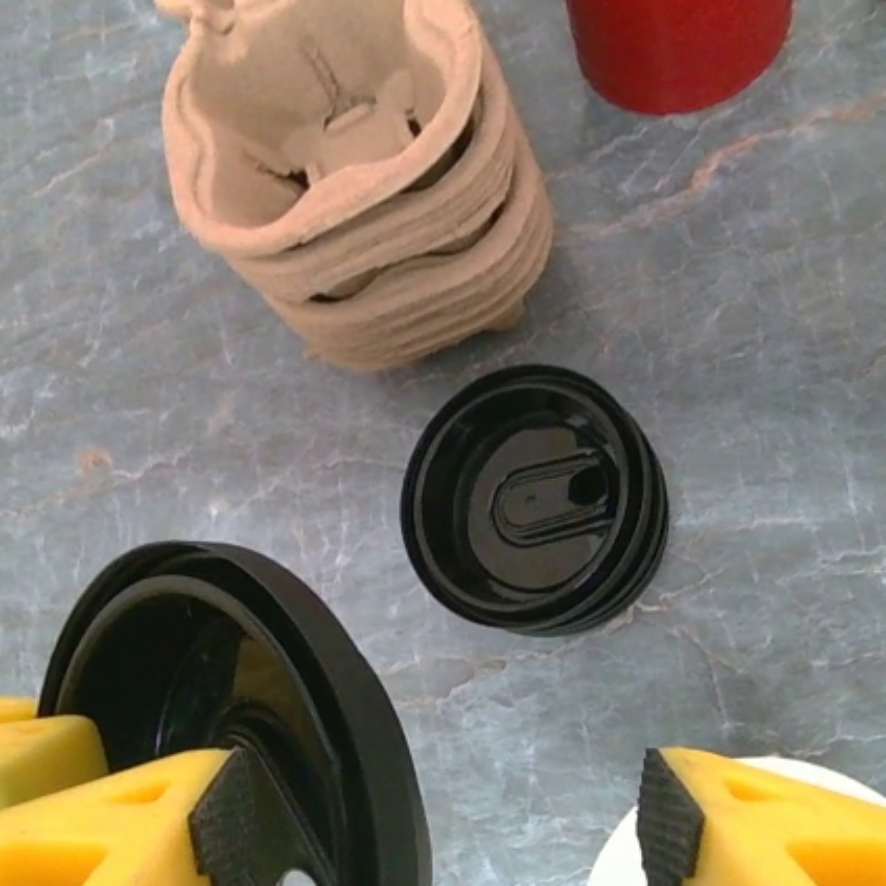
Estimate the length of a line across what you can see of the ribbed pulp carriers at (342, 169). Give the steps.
Real span ≈ 11.8 cm
Opposite edges: (172, 184), (532, 153)
Apparent span = √((532 - 172)² + (184 - 153)²) = 361 px
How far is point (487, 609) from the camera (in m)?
0.27
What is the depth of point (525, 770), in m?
0.31
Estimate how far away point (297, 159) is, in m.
0.30
